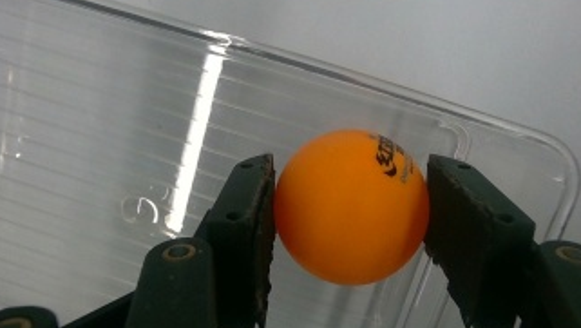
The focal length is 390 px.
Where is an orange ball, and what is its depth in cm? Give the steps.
Location: (352, 192)
Edges: (276, 207), (428, 207)
Apparent span = 428 − 276 = 152 px
Actual span ≈ 3.4 cm
Distance = focal length × actual span ÷ apparent span = 390 × 3.4 ÷ 152 = 8.7 cm
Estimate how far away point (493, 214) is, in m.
0.07
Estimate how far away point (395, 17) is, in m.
0.16
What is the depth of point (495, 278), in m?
0.07
